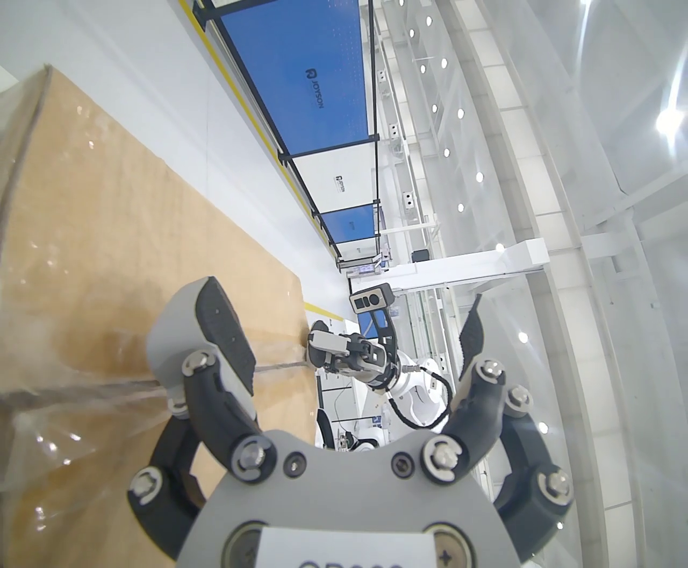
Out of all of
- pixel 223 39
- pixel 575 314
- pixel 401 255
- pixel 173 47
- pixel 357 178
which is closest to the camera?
pixel 173 47

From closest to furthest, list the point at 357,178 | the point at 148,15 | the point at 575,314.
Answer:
the point at 148,15
the point at 357,178
the point at 575,314

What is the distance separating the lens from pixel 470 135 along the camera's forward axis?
7526mm

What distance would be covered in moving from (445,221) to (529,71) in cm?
446.0

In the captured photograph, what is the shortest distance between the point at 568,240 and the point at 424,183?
4.364 m

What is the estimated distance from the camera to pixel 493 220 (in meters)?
7.403

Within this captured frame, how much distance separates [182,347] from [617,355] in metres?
8.505

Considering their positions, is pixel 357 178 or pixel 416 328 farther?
pixel 416 328

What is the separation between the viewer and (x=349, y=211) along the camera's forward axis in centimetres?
438.3

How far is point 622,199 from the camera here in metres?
4.959

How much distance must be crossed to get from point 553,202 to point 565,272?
184.3 cm

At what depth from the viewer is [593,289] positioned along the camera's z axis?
593.8 cm

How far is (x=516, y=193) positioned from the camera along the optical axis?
682.3cm

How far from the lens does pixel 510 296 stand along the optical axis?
778.0 centimetres

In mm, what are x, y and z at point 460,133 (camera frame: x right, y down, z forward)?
(3357, -4660, 7763)

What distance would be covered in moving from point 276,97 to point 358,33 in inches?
33.69

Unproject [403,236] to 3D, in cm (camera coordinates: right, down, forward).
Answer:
(166.9, -151.9, 820.2)

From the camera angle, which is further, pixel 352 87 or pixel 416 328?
pixel 416 328

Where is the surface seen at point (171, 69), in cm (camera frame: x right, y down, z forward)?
(-93.9, -111.5, 124.0)

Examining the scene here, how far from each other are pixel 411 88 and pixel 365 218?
6734 millimetres

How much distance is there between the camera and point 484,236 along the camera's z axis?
7.601 meters

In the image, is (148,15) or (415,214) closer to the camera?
(148,15)

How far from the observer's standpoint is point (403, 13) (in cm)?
810.5
